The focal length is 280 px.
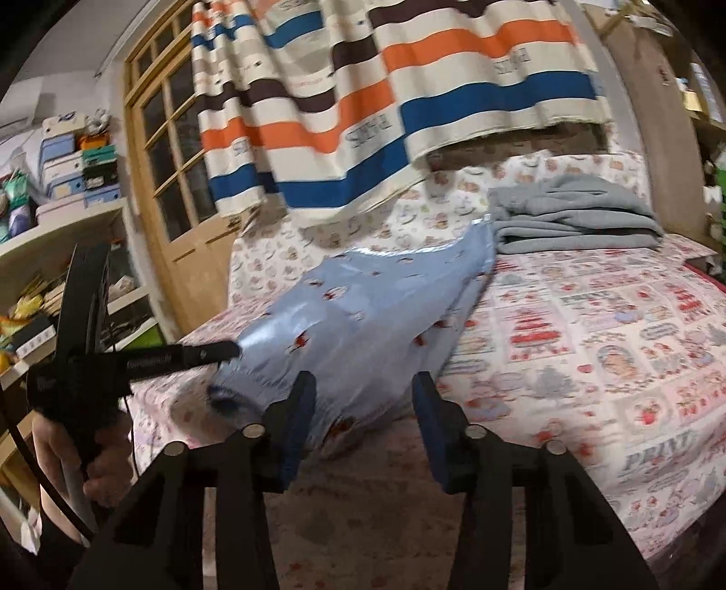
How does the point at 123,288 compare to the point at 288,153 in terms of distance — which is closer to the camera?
the point at 288,153

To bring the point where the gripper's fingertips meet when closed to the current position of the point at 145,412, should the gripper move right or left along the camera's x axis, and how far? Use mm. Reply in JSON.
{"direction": "left", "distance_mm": 315}

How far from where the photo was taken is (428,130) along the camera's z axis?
0.42 meters

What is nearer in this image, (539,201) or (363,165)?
(539,201)

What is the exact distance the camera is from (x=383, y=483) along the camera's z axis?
0.12 metres

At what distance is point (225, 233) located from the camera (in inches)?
38.33

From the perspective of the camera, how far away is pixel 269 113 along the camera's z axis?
19.32 inches

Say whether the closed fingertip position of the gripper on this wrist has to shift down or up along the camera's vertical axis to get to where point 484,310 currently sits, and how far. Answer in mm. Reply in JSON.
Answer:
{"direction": "up", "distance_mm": 33}

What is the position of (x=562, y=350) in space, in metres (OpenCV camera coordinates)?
(0.138, 0.030, 0.155)

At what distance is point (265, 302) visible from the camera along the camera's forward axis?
499 millimetres

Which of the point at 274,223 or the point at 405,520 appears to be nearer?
the point at 405,520

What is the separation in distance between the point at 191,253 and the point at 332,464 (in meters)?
1.26

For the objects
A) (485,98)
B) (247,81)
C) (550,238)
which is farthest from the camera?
(247,81)

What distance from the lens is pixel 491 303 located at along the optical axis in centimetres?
23.9

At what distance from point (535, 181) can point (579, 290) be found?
395 millimetres

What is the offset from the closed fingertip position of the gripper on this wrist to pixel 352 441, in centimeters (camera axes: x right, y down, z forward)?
(-0.7, 4.1, 1.8)

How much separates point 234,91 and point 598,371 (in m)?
0.86

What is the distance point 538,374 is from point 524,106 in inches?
23.92

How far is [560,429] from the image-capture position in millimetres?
104

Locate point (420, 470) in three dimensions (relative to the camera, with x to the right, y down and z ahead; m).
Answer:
(0.029, 0.082, 0.119)

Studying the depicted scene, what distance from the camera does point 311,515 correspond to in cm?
11.7

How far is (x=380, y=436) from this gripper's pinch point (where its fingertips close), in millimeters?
41

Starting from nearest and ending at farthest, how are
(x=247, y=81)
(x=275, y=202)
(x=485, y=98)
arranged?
1. (x=485, y=98)
2. (x=247, y=81)
3. (x=275, y=202)

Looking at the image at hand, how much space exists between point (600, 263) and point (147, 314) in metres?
1.54

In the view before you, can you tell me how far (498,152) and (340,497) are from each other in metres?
0.73

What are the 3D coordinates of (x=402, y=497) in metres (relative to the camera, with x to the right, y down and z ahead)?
(0.019, 0.094, 0.113)

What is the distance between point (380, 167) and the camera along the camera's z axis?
0.54m
